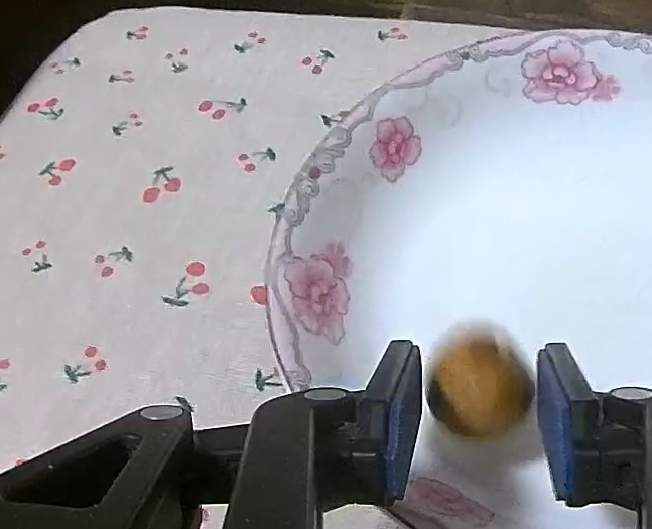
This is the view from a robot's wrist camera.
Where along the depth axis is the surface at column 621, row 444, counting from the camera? 105 mm
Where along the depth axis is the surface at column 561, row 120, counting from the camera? 239 mm
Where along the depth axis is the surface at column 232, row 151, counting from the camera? 272 mm
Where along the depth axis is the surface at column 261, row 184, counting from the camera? 259 mm
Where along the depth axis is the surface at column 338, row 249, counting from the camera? 212 mm
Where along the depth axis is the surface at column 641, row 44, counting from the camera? 229 mm
